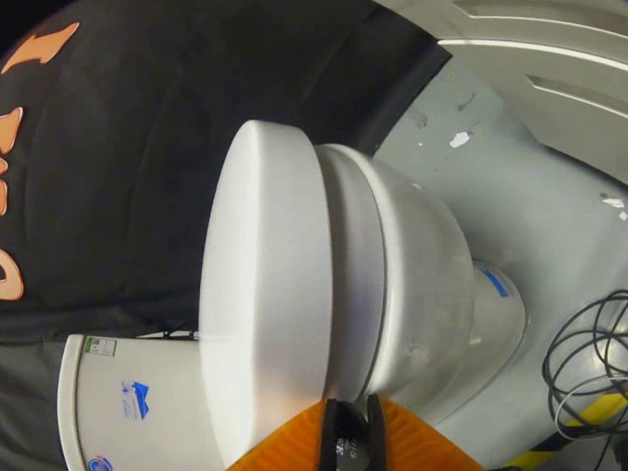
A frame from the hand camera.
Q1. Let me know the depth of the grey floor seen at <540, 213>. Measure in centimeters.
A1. roughly 39.7 cm

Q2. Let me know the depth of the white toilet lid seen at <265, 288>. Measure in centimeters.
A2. roughly 11.4 cm

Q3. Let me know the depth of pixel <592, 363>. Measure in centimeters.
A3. roughly 23.4 cm

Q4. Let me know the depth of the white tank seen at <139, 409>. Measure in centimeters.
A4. roughly 37.7 cm

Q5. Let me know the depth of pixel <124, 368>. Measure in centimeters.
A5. roughly 44.1 cm

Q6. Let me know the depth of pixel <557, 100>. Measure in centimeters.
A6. roughly 20.7 cm

